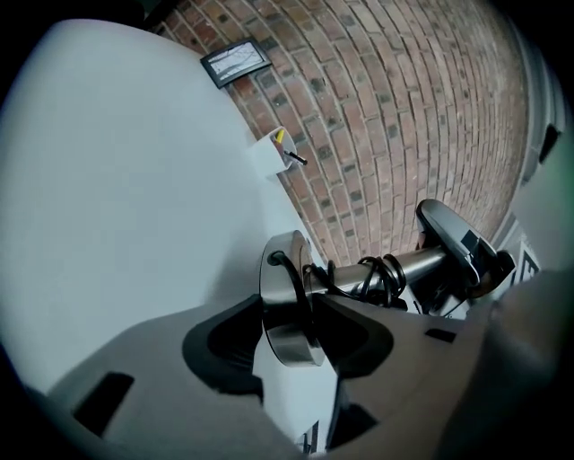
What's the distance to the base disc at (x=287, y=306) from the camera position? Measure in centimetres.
The base disc at (x=287, y=306) sits about 8.6 cm away.

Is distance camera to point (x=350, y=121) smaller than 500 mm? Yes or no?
yes

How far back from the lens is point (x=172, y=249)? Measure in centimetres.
Somewhere near 9.7 cm.

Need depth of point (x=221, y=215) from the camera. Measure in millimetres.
I'd say 167 mm.

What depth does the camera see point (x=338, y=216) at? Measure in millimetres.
I'd estimate 534 mm.

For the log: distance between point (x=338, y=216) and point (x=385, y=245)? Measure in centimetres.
Straight line: 35.4 cm.

